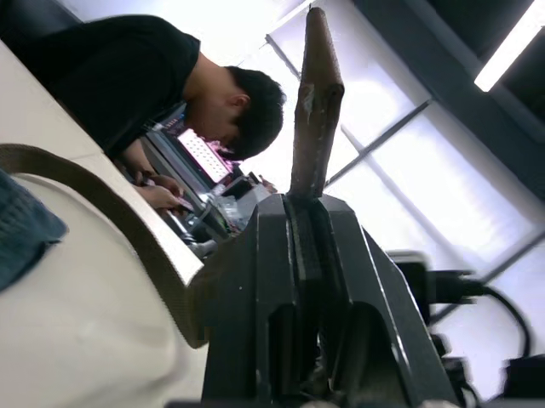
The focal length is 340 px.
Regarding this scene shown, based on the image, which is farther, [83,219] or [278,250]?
[83,219]

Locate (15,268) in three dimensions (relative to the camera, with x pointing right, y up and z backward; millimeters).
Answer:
(-161, -41, -209)

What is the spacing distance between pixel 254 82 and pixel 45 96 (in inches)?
21.03

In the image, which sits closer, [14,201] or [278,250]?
[278,250]

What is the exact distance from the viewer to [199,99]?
89.9cm

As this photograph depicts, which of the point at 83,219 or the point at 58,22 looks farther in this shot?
the point at 58,22

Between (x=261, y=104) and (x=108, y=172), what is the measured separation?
1.650ft

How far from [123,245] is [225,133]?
64.3 centimetres

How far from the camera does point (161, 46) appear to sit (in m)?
0.815

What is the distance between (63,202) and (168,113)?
63.3 cm

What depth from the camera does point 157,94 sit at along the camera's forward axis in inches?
32.31

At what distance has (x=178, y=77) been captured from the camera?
0.833 meters

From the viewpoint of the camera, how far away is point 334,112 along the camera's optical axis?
0.068 m

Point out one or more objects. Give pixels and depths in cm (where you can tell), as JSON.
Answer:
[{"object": "strap", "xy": [316, 93], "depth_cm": 6.8}, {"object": "person", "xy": [128, 76]}]

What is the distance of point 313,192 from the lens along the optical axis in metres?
0.084

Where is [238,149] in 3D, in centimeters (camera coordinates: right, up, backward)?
(-9.5, 15.4, -96.8)

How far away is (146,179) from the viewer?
3.095 feet

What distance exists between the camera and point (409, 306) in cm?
6.3
